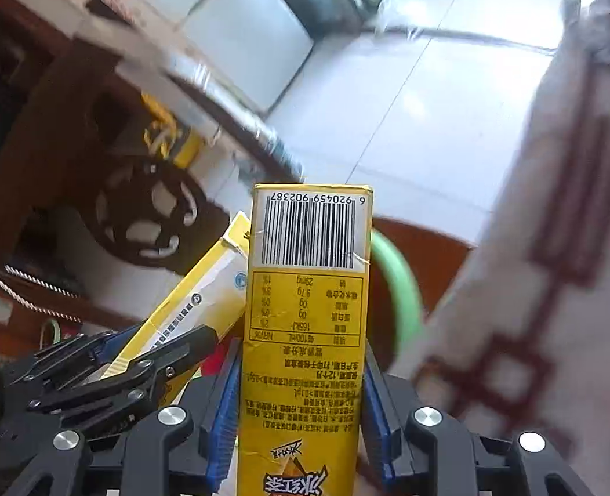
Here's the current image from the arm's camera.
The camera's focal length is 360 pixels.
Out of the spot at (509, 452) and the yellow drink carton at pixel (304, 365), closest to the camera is the spot at (509, 452).
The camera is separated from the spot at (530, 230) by 18.2 centimetres.
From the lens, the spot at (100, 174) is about 41.6 centimetres away.
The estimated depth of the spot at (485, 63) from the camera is 108.5 centimetres.
